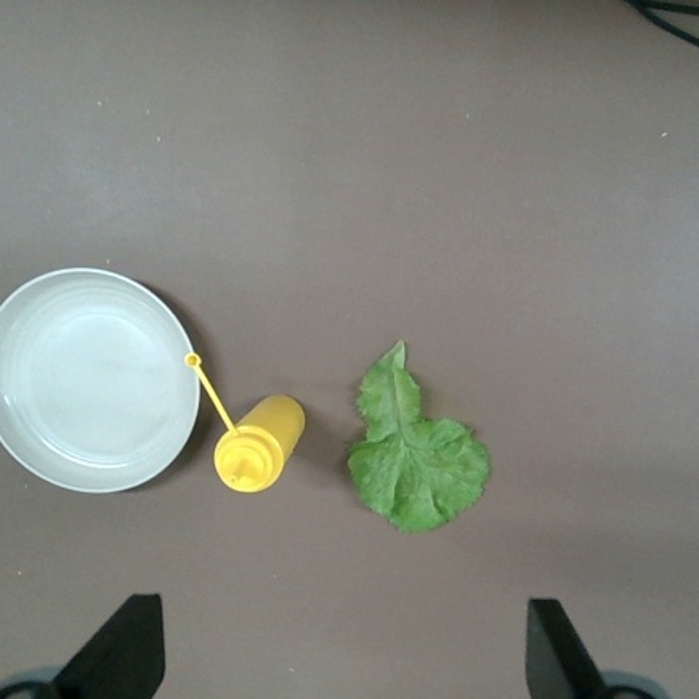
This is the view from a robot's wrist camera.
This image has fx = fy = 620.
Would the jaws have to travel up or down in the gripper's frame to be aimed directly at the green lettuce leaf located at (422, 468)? down
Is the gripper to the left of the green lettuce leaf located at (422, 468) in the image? yes
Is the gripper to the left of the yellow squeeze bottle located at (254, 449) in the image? no
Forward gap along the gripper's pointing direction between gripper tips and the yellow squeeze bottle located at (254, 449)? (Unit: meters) approximately 0.248m
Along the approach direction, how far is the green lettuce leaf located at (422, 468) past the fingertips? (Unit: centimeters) approximately 37.9cm
